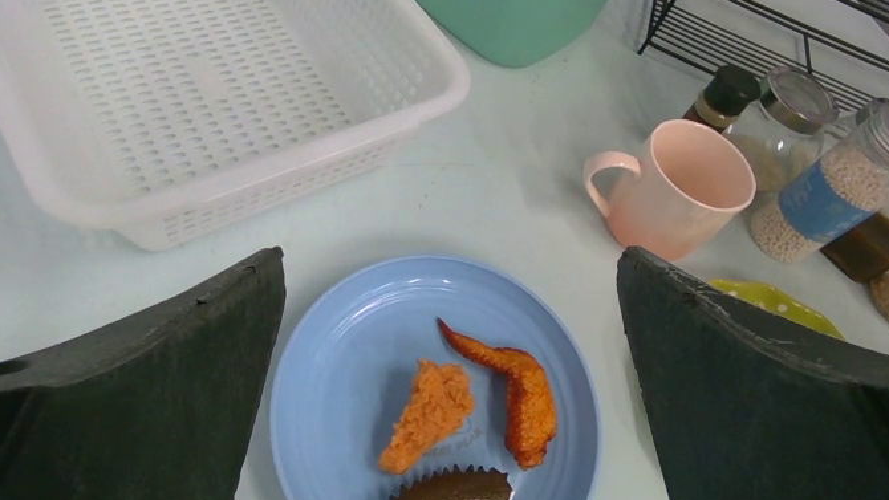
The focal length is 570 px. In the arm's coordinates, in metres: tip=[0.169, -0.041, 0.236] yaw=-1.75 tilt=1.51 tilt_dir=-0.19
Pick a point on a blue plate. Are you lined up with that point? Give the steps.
Blue plate: at (364, 334)
Spot straight below the gripper: (360, 453)
Error right in the picture ≈ -0.005 m
Error up in the picture ≈ 0.071 m
Picture right, in the arm's axes = (cos(yaw), sin(yaw)) = (cos(-1.75), sin(-1.75)) = (-0.178, -0.984)
Picture up, in the arm's axes = (-sin(yaw), cos(yaw)) = (0.984, -0.178)
Move = error right × picture right + error up × picture up = -0.005 × (-0.178, -0.984) + 0.071 × (0.984, -0.178) = (0.071, -0.008) m
Goal = tip + move = (0.169, -0.041) + (0.071, -0.008) = (0.240, -0.049) m
Length of the move = √(0.071² + (-0.008)²) = 0.071 m
Lined up (within 0.02 m)? 0.071 ≥ 0.02, so no
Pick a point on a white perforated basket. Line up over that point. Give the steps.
White perforated basket: at (215, 62)
Spot straight below the gripper: (360, 453)
Error right in the picture ≈ -0.150 m
Error up in the picture ≈ 0.294 m
Picture right, in the arm's axes = (cos(yaw), sin(yaw)) = (cos(-1.75), sin(-1.75)) = (-0.178, -0.984)
Picture up, in the arm's axes = (-sin(yaw), cos(yaw)) = (0.984, -0.178)
Move = error right × picture right + error up × picture up = -0.150 × (-0.178, -0.984) + 0.294 × (0.984, -0.178) = (0.316, 0.095) m
Goal = tip + move = (0.169, -0.041) + (0.316, 0.095) = (0.485, 0.054) m
Length of the move = √(0.316² + 0.095²) = 0.330 m
Lined up already (within 0.02 m)? 0.330 ≥ 0.02, so no
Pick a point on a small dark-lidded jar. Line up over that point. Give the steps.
Small dark-lidded jar: at (731, 92)
Spot straight below the gripper: (360, 453)
Error right in the picture ≈ 0.271 m
Error up in the picture ≈ 0.275 m
Picture right, in the arm's axes = (cos(yaw), sin(yaw)) = (cos(-1.75), sin(-1.75)) = (-0.178, -0.984)
Picture up, in the arm's axes = (-sin(yaw), cos(yaw)) = (0.984, -0.178)
Move = error right × picture right + error up × picture up = 0.271 × (-0.178, -0.984) + 0.275 × (0.984, -0.178) = (0.222, -0.316) m
Goal = tip + move = (0.169, -0.041) + (0.222, -0.316) = (0.391, -0.357) m
Length of the move = √(0.222² + (-0.316)²) = 0.386 m
Lined up already (within 0.02 m)? 0.386 ≥ 0.02, so no
